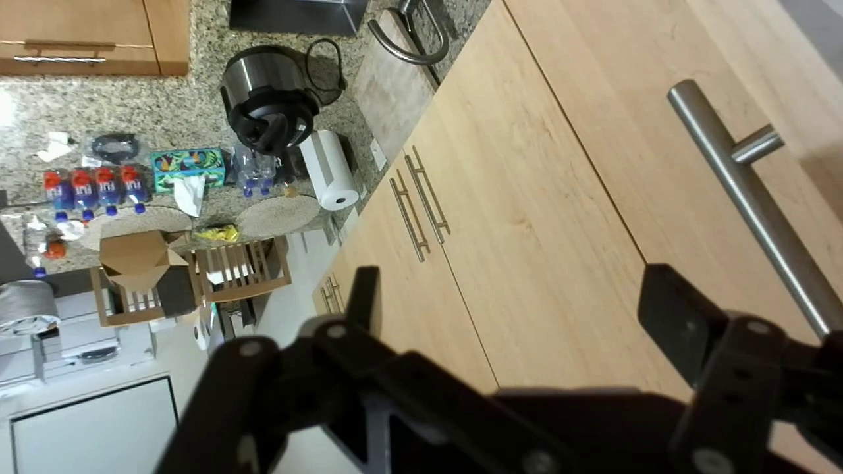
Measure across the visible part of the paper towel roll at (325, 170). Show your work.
Actual span ≈ 14.1 cm
Endpoints: (310, 176), (346, 163)
Span in the image = sqrt((346 - 310)^2 + (176 - 163)^2) = 38 px
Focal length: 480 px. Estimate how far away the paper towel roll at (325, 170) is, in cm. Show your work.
Distance from the camera = focal length * actual span / span in the image = 480 * 14.1 / 38 = 178.1 cm
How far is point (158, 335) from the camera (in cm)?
465.4
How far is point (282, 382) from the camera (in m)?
0.108
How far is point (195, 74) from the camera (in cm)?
140.3
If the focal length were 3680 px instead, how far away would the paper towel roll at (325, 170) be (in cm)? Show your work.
Distance from the camera = focal length * actual span / span in the image = 3680 * 14.1 / 38 = 1365.5 cm
